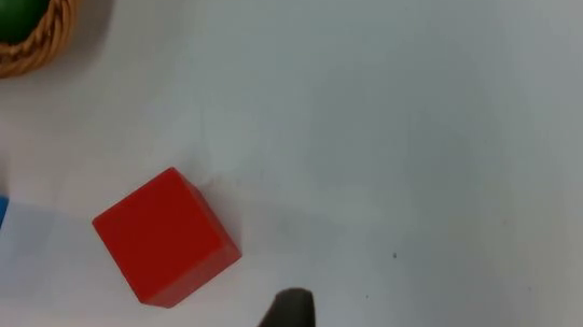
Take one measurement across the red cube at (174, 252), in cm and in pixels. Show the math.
Physical size ≈ 6.2 cm
Endpoints: (132, 191), (198, 287)
Size in the image = √((198 - 132)² + (287 - 191)²) = 116 px
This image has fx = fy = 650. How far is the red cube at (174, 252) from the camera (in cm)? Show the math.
Distance = focal length · physical size / size in the image = 650 · 6.2 / 116 = 34.7 cm
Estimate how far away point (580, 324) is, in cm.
35.3
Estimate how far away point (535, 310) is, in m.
0.356
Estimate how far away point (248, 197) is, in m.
0.378
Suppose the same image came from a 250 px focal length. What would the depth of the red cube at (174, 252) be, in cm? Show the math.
Distance = focal length · physical size / size in the image = 250 · 6.2 / 116 = 13.4 cm
